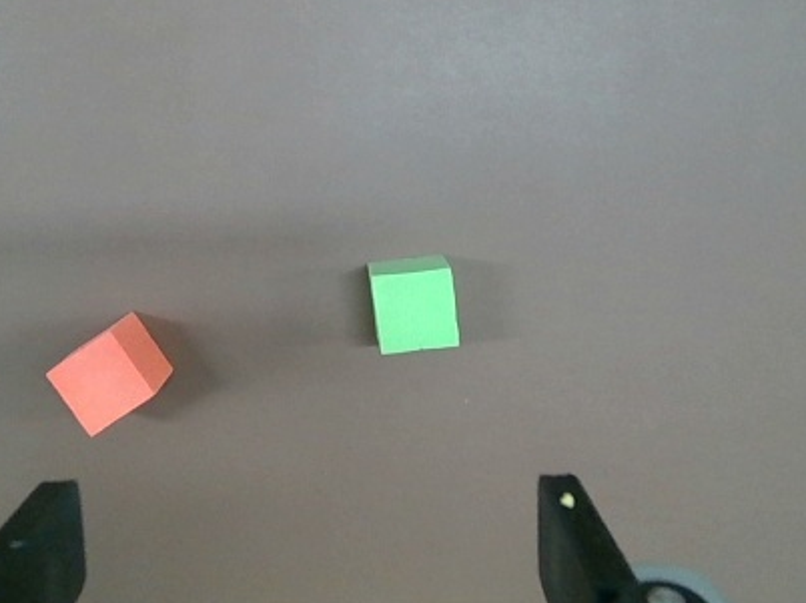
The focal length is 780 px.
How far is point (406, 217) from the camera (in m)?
0.62
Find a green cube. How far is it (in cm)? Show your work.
Position in the image: (414, 307)
Edge pixels: (374, 310), (456, 300)
Size in the image = √((456 − 374)² + (310 − 300)²) = 83 px
Real size ≈ 6.0 cm
Depth = focal length × real size / size in the image = 780 × 6.0 / 83 = 56.4 cm
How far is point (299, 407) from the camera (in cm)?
63.7
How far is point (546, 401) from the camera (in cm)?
63.5
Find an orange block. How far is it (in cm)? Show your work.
Position in the image: (109, 373)
Edge pixels: (66, 406), (157, 344)
Size in the image = √((157 − 66)² + (406 − 344)²) = 110 px
Real size ≈ 8.1 cm
Depth = focal length × real size / size in the image = 780 × 8.1 / 110 = 57.4 cm
